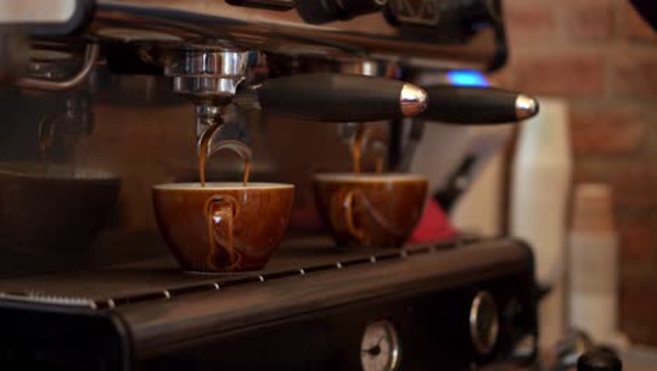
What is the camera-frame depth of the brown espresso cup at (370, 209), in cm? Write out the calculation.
Opposite edges: (315, 198), (427, 199)
True span across the line of sight ≈ 8.8 cm
Apparent span = sqrt((427 - 315)^2 + (199 - 198)^2) = 112 px
Focal length ≈ 1400 px
Distance = focal length * true span / apparent span = 1400 * 8.8 / 112 = 110.0 cm
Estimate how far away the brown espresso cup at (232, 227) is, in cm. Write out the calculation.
Opposite edges: (153, 209), (292, 209)
True span across the line of sight ≈ 9.2 cm
Apparent span = 292 - 153 = 139 px
Distance = focal length * true span / apparent span = 1400 * 9.2 / 139 = 92.7 cm
